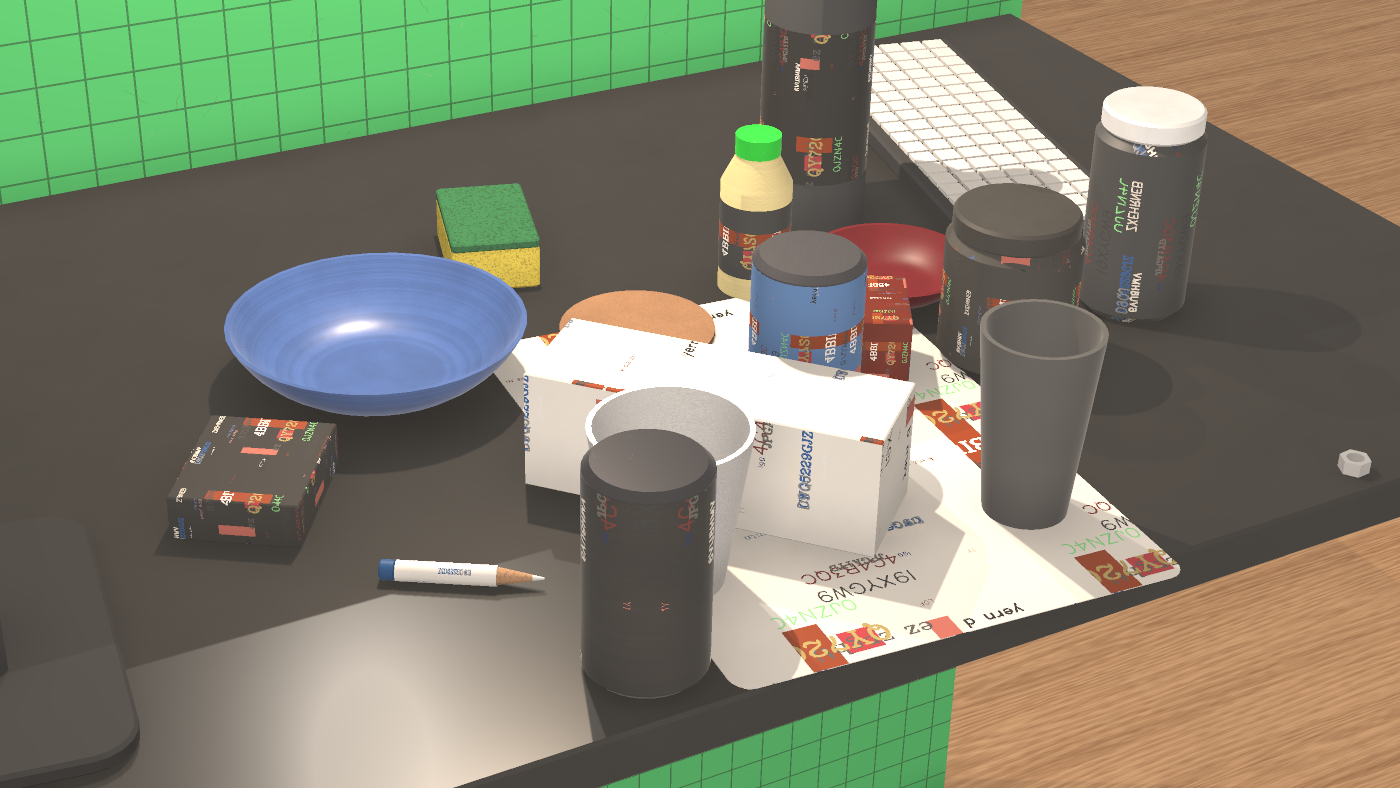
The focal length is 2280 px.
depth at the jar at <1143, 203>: 144 cm
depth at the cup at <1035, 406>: 123 cm
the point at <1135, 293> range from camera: 148 cm
